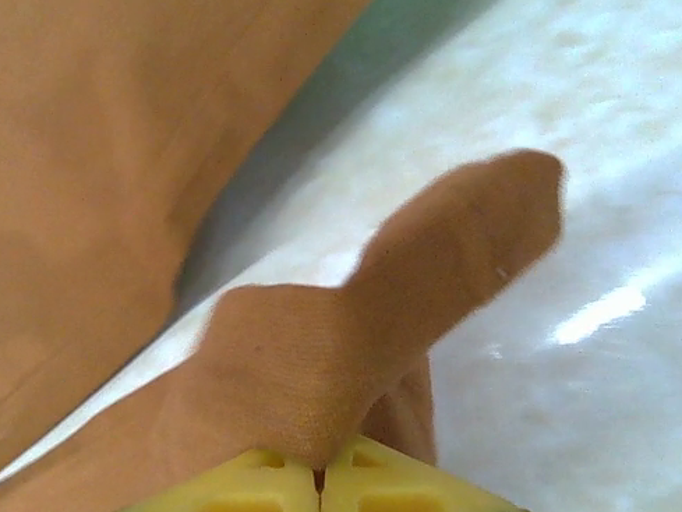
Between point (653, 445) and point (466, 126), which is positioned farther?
point (466, 126)

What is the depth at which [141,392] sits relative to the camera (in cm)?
35.5

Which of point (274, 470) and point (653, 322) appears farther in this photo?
point (653, 322)

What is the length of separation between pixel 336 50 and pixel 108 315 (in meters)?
0.236

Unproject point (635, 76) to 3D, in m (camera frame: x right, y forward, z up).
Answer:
(0.156, 0.298, 0.096)

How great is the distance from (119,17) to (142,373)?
8.80 inches

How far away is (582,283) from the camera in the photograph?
29.1 centimetres

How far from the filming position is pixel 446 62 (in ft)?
1.079

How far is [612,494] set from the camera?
10.75 inches

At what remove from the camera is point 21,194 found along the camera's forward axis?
15.91 inches

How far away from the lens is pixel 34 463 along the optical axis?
1.218 ft

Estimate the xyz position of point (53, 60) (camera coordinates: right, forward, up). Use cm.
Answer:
(-14.5, 26.7, 9.9)

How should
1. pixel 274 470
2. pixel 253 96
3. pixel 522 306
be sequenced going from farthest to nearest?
1. pixel 522 306
2. pixel 253 96
3. pixel 274 470

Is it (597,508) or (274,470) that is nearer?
(274,470)

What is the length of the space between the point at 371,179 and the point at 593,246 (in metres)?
0.127

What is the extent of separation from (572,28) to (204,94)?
0.685 ft

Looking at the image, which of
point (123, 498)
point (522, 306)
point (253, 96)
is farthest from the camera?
point (123, 498)

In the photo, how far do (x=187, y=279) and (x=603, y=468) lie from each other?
261 millimetres

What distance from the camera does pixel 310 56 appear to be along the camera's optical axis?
0.245 m

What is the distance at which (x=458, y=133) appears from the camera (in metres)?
0.321

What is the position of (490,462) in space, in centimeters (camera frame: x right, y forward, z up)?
(7.8, 29.1, -10.8)

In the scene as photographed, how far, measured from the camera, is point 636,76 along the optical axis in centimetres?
29.7

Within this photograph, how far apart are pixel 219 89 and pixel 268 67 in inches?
0.96
